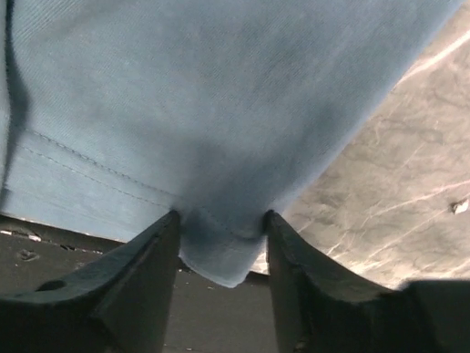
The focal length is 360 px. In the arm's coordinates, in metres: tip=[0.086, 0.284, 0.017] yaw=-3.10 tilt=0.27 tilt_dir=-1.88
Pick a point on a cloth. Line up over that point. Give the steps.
Cloth: at (115, 92)
Where the gripper would land: (222, 221)
Error right in the image ≈ -0.033 m
Error up in the image ≈ 0.057 m
Image right, in the arm's axes = (cos(yaw), sin(yaw)) = (cos(-3.10), sin(-3.10)) = (-0.999, -0.042)
Image up, in the arm's axes = (-sin(yaw), cos(yaw)) = (0.042, -0.999)
Move = error right × image right + error up × image up = -0.033 × (-0.999, -0.042) + 0.057 × (0.042, -0.999) = (0.035, -0.056) m
New position = tip + move = (0.086, 0.284) + (0.035, -0.056) = (0.121, 0.228) m
Length of the move = √(0.035² + (-0.056)²) = 0.066 m
Already lined up (within 0.02 m)? 0.066 ≥ 0.02, so no
